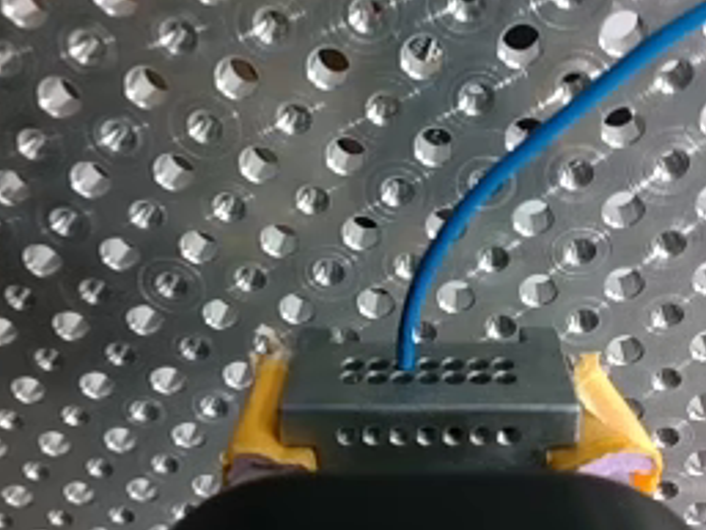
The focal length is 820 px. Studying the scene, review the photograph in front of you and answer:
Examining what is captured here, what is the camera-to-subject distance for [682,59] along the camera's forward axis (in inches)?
6.46

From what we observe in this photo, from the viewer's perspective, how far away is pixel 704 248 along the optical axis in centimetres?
18.5

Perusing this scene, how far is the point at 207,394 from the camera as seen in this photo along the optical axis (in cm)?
22.8

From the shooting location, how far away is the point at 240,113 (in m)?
0.18

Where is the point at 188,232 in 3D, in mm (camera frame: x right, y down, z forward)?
(-39, -8, 201)

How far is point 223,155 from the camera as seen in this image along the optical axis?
0.620 ft

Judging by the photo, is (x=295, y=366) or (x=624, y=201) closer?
(x=295, y=366)

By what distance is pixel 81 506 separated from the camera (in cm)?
25.9

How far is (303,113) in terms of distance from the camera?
18.3 cm

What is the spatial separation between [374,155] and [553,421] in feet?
0.29

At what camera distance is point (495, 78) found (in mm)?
171

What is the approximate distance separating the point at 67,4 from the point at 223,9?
0.107 feet

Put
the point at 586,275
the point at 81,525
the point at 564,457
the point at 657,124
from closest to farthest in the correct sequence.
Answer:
the point at 564,457 < the point at 657,124 < the point at 586,275 < the point at 81,525

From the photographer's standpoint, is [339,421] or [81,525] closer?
[339,421]

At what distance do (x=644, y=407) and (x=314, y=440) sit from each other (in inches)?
5.02

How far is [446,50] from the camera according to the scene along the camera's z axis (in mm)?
170

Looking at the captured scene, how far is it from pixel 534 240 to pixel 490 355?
7.4 centimetres

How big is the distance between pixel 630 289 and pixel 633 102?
0.05 metres

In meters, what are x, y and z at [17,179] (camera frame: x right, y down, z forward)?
(-0.079, -0.020, 0.203)

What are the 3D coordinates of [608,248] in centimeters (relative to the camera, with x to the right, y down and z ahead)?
(5.9, -0.4, 18.9)

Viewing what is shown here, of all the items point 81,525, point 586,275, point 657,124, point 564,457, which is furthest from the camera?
point 81,525

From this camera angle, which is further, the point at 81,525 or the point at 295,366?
the point at 81,525
